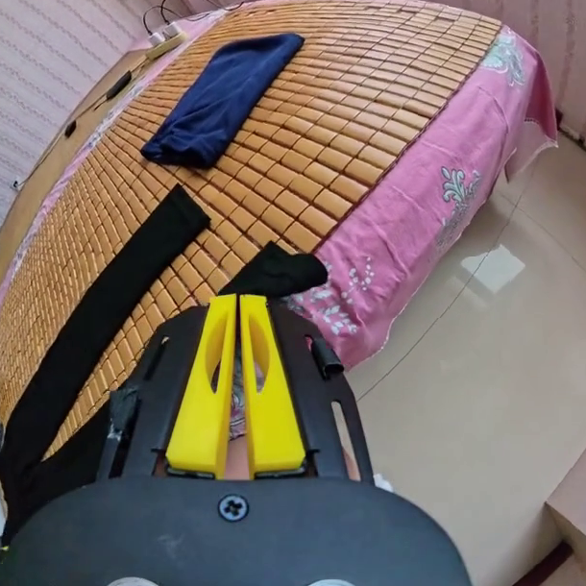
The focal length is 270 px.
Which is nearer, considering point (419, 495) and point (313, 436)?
point (313, 436)

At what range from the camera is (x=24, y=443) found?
1.240ft

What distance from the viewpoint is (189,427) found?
0.061 m

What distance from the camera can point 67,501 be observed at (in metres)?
0.033

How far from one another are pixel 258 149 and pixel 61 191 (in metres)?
0.877

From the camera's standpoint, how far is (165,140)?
42.6 cm

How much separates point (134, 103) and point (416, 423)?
1332 millimetres

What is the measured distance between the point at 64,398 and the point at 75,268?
30.8 centimetres

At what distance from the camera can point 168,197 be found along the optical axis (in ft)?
1.347

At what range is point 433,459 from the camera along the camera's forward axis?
0.643 meters

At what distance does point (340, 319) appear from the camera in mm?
302

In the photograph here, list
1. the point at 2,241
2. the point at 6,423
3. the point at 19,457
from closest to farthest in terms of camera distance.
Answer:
the point at 19,457 → the point at 6,423 → the point at 2,241

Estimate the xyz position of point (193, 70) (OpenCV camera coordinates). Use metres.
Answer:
(-0.245, -0.634, 0.575)

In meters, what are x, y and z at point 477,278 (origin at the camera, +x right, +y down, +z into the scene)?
(0.585, -0.047, 0.758)

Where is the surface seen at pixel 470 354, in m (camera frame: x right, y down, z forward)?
(0.527, 0.170, 0.705)

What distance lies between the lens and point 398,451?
68.2cm

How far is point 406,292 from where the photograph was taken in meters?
0.361

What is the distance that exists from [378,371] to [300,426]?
2.548 feet

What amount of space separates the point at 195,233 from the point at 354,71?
0.382 meters

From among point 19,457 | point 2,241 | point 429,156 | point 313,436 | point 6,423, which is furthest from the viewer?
point 2,241

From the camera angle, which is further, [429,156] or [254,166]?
[254,166]

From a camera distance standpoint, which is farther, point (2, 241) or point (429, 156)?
point (2, 241)

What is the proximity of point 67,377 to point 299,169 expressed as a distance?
0.550m
